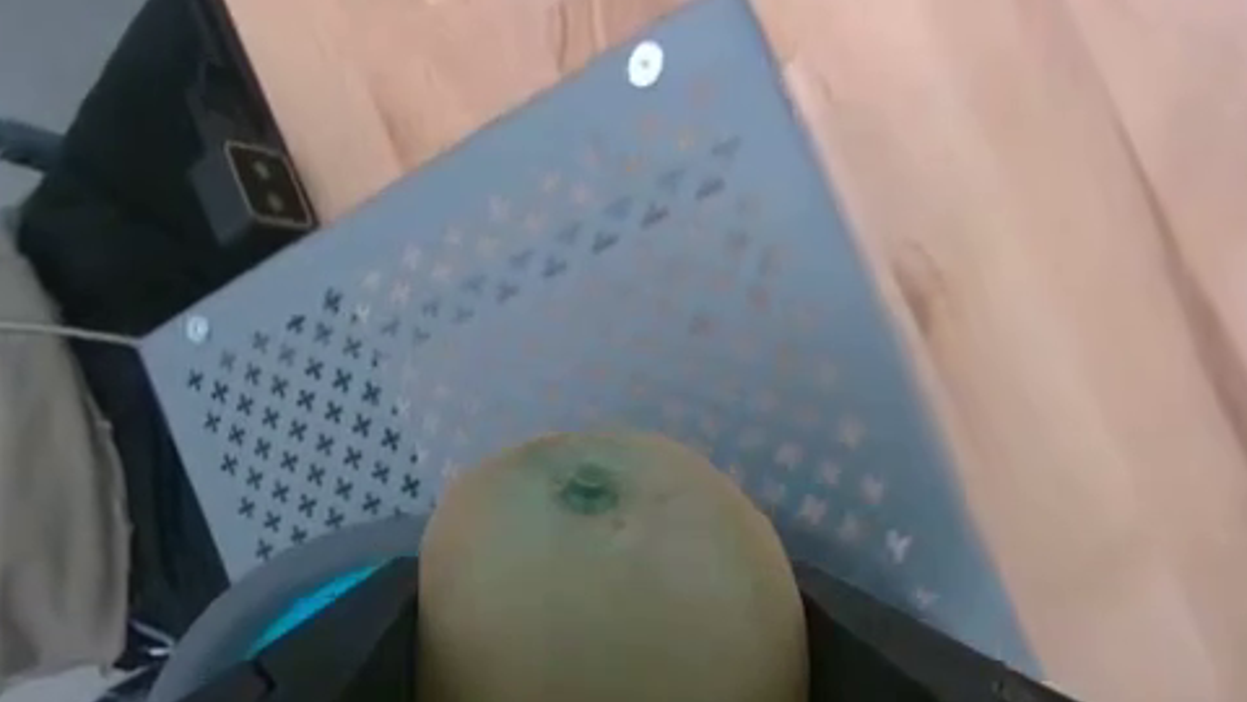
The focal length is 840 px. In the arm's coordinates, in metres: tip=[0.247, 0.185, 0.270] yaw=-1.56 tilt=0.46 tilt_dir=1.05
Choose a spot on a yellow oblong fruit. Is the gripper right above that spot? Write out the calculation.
Yellow oblong fruit: pixel (614, 646)
Where the gripper would land: (618, 590)
Error right in the image ≈ 0.009 m
Error up in the image ≈ 0.003 m
Image right, in the arm's axes = (cos(yaw), sin(yaw)) = (cos(-1.56), sin(-1.56)) = (0.011, -1.000)
Image up, in the arm's axes = (-sin(yaw), cos(yaw)) = (1.000, 0.011)
Move = error right · image right + error up · image up = 0.009 · (0.011, -1.000) + 0.003 · (1.000, 0.011) = (0.003, -0.009) m
Target = tip + move = (0.247, 0.185) + (0.003, -0.009) = (0.250, 0.176) m
Distance to move = √(0.003² + (-0.009)²) = 0.009 m
Lined up (within 0.02 m)? 0.009 < 0.02, so yes
